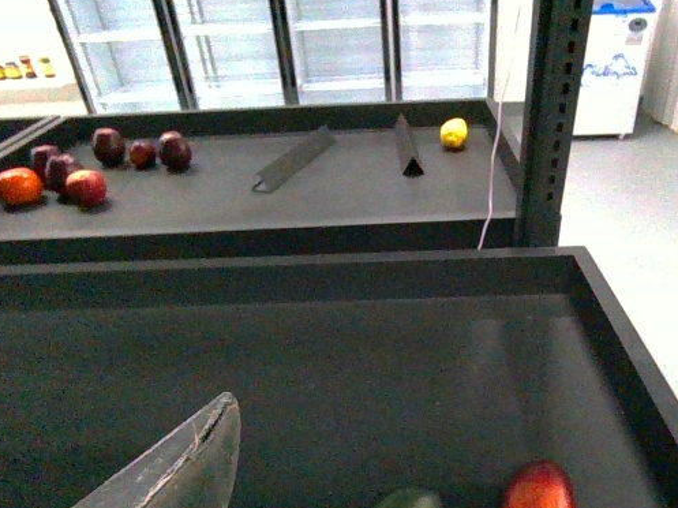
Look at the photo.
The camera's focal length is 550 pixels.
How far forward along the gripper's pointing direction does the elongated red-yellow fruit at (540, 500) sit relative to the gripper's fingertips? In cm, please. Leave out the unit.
24.9
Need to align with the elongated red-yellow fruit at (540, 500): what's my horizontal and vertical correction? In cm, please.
10.0 right, 32.9 down
